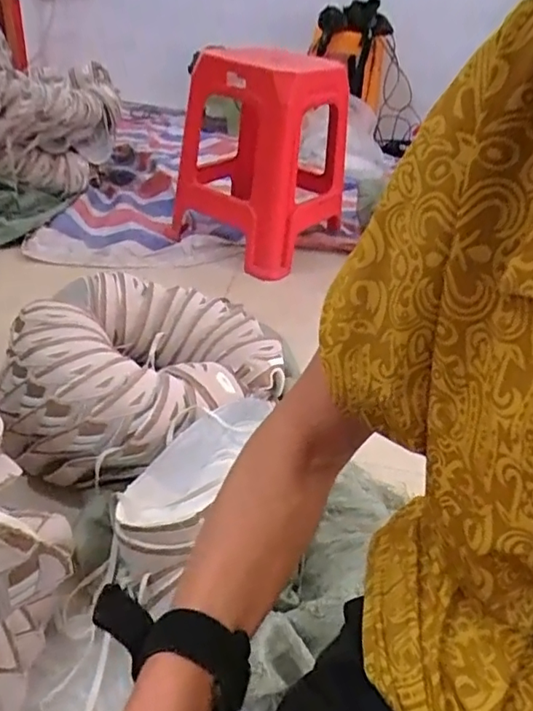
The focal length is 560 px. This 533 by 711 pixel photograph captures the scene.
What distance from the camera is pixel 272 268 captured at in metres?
1.42

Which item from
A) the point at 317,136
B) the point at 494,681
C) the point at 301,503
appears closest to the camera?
the point at 494,681

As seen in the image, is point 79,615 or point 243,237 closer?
point 79,615

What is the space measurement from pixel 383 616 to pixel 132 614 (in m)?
0.15

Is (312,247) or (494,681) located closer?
(494,681)

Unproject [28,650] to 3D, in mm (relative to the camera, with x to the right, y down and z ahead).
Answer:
(-247, 307, 580)

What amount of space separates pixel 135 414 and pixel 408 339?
0.56 metres

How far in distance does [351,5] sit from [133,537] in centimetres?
213.6

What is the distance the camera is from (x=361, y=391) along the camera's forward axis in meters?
0.30

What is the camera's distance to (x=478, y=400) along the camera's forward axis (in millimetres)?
239

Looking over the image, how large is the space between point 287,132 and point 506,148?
115.2cm

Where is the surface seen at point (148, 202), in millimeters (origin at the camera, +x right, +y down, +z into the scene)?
(-349, -452, 1646)

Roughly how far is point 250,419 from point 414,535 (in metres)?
0.46

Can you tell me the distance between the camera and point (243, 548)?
0.29m

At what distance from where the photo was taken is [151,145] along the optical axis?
2169 mm

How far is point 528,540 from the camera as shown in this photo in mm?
217

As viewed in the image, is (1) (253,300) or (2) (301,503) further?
(1) (253,300)

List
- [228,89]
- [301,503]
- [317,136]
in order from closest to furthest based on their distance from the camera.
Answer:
[301,503] → [228,89] → [317,136]

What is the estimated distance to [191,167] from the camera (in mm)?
1479

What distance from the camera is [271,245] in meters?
1.39

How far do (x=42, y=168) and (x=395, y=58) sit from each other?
148.6 cm

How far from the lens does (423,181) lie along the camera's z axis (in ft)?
0.82

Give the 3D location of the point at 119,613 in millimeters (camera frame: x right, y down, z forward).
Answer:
(-69, 121, 262)
